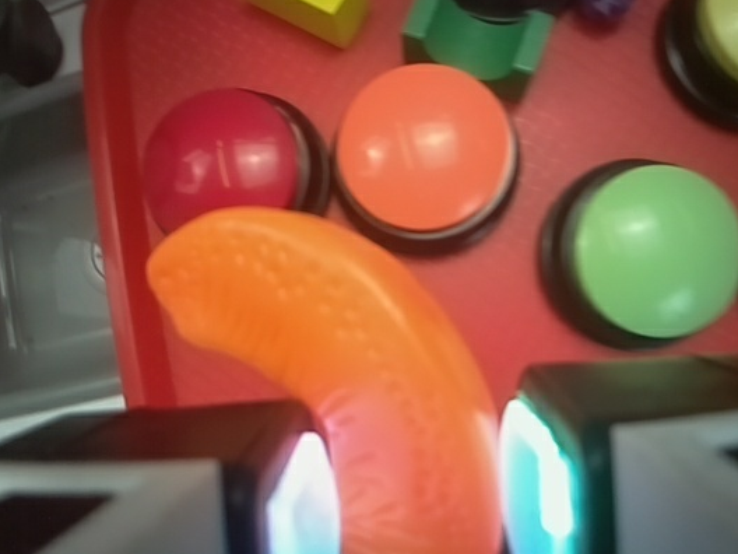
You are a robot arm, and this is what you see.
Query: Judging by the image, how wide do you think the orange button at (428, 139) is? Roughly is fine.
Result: 72 millimeters
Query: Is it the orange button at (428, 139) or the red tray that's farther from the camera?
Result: The red tray
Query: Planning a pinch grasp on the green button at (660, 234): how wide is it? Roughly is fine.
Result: 71 millimeters
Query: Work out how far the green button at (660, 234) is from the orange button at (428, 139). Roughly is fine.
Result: 100 millimeters
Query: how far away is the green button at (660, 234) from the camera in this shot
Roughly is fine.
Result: 181 millimeters
